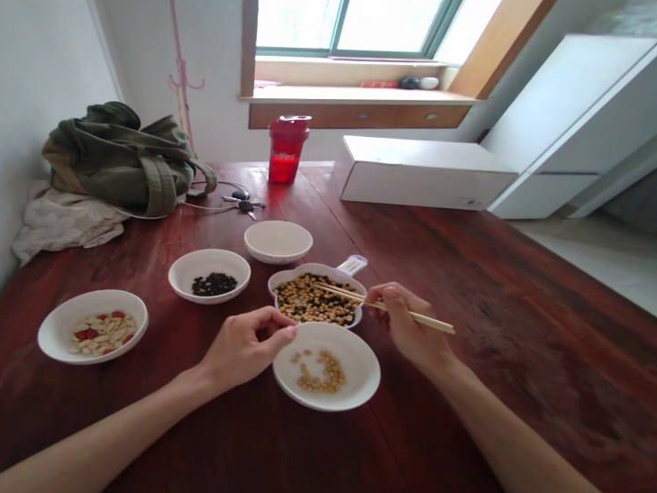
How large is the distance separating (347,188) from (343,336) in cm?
47.8

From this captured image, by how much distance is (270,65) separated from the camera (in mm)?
1986

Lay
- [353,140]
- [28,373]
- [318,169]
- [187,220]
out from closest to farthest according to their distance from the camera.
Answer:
[28,373], [187,220], [353,140], [318,169]

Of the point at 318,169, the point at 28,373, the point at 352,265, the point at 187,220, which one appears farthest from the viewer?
the point at 318,169

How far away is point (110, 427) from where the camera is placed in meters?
0.215

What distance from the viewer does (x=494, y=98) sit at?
2.197 meters

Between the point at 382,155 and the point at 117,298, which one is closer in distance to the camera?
the point at 117,298

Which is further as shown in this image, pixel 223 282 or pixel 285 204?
pixel 285 204

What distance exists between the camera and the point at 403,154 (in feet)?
2.387

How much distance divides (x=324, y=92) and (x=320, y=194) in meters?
1.527

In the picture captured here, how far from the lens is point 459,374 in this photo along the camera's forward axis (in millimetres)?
349

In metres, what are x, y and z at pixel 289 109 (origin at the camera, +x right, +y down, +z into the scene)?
(-0.249, -1.132, 1.787)

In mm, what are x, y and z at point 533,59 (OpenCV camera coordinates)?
(1090, -1384, 1976)

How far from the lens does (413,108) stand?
6.832 ft

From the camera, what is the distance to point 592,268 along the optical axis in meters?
2.825

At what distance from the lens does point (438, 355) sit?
0.357m

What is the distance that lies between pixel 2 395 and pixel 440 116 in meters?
2.629

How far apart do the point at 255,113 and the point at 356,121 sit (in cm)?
72.1

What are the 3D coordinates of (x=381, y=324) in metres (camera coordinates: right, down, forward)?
(0.067, 0.143, 0.428)

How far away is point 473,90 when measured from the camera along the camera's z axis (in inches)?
84.59

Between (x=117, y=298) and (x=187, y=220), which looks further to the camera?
(x=187, y=220)

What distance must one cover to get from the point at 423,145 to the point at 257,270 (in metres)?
0.601

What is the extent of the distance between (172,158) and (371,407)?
0.650 metres
